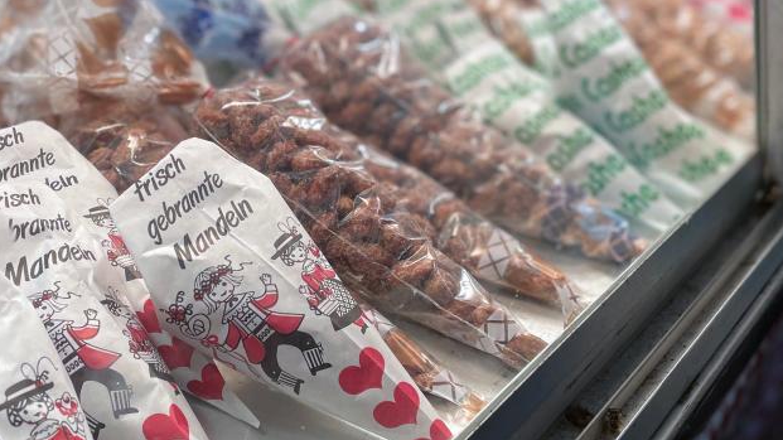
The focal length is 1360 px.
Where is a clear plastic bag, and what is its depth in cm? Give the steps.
Location: (448, 141)
Edges: (299, 40), (627, 260)
Size in the image = √((627 - 299)² + (260 - 40)²) = 395 px
Real size ≈ 20.3 cm
Depth = focal length × real size / size in the image = 1360 × 20.3 / 395 = 69.9 cm
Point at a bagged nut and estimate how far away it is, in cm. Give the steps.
Location: (387, 185)
Edges: (217, 91), (580, 303)
Size in the image = √((580 - 217)² + (303 - 91)²) = 420 px
Real size ≈ 19.4 cm
Depth = focal length × real size / size in the image = 1360 × 19.4 / 420 = 62.8 cm
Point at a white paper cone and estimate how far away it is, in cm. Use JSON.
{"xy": [111, 363], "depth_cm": 50.6}
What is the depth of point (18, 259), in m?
0.517
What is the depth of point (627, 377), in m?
0.609
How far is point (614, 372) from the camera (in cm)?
61.4
